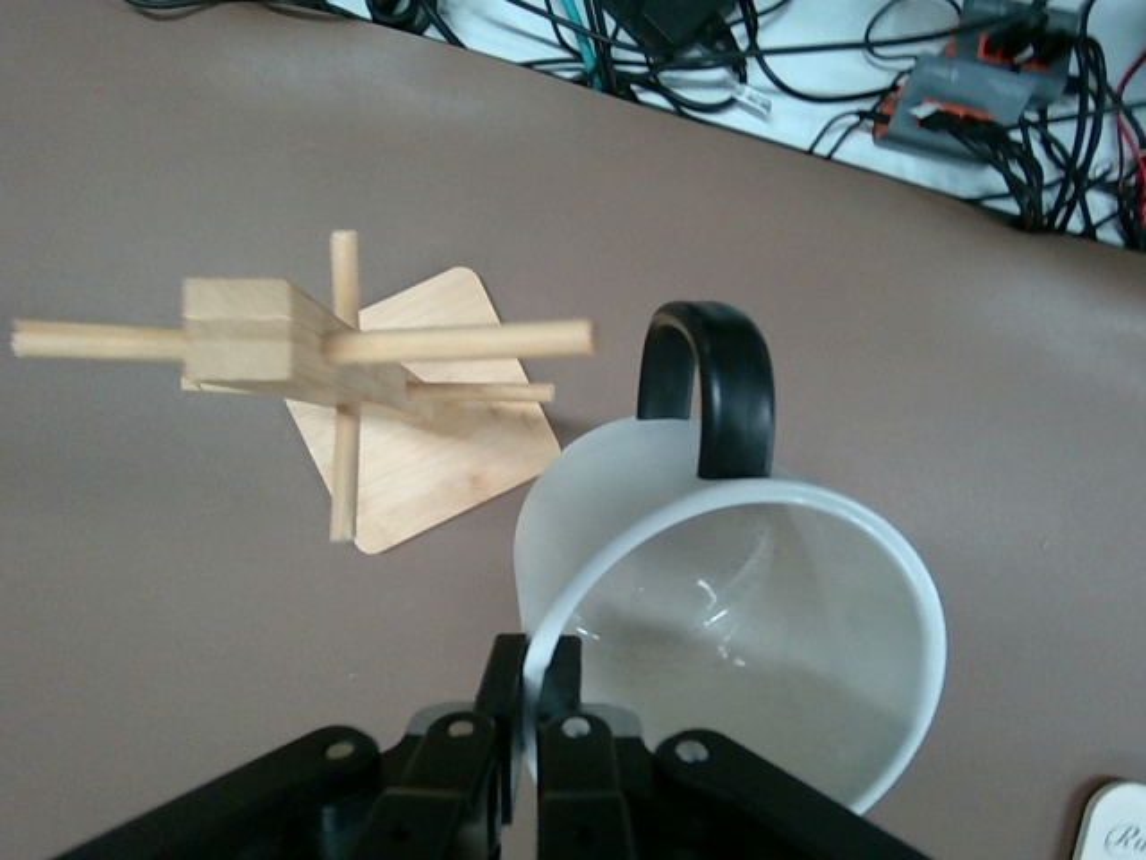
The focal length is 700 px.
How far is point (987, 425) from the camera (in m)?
0.55
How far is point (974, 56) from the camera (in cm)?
52.4
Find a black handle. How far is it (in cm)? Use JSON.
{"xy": [709, 339], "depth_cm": 14.4}
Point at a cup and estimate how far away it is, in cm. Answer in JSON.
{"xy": [745, 604], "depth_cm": 20.8}
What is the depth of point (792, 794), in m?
0.10
